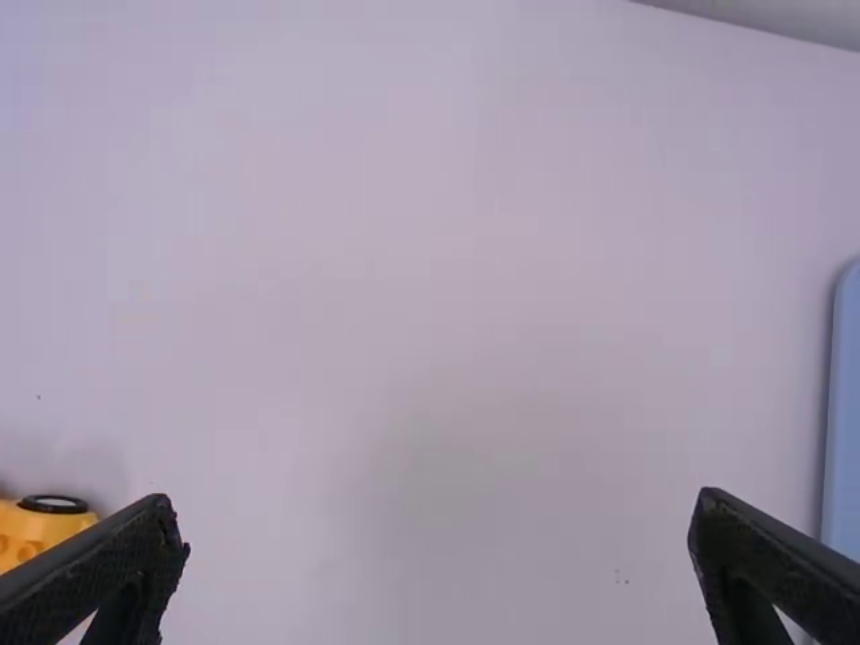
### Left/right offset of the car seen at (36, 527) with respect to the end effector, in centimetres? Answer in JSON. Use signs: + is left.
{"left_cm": 17.4}

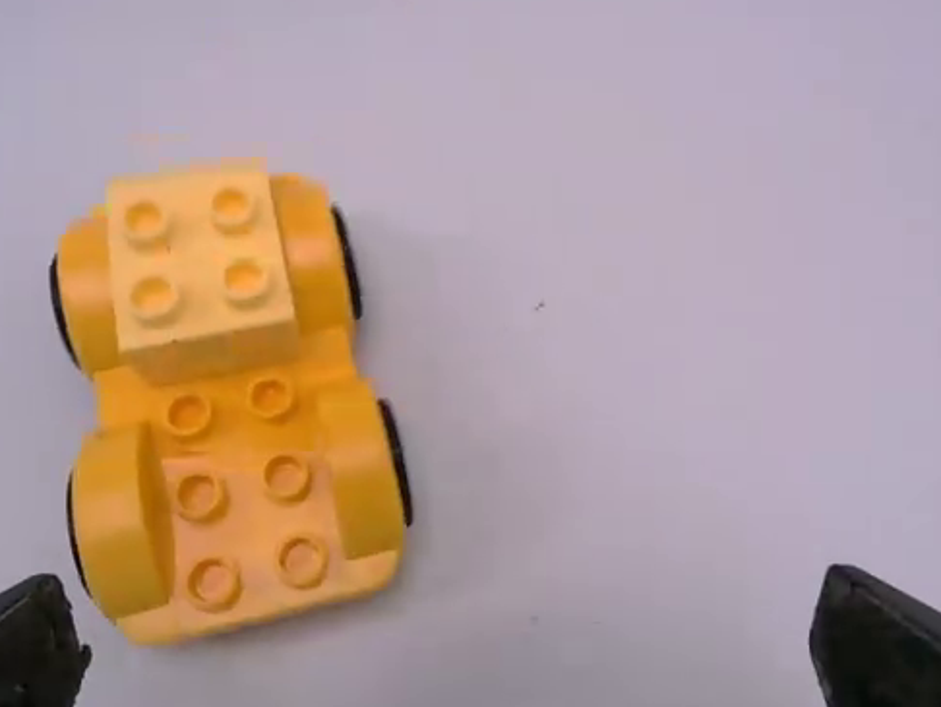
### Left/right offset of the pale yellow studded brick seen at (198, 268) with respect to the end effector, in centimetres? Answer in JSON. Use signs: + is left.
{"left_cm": 4.6}

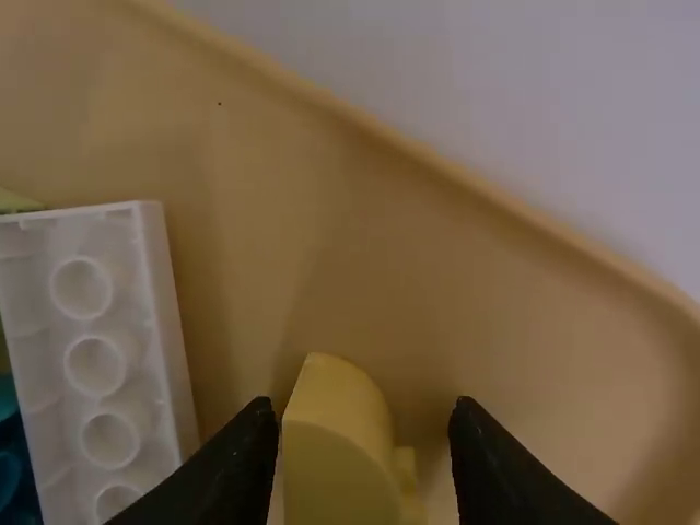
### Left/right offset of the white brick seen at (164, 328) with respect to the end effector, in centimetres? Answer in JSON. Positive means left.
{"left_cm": 3.9}

